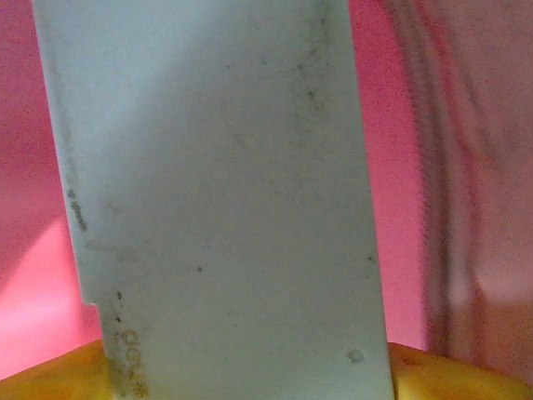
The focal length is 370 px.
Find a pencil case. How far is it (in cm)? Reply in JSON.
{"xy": [217, 205], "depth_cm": 7.0}
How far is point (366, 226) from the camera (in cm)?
6.9
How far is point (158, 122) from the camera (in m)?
0.070
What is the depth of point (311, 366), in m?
0.071
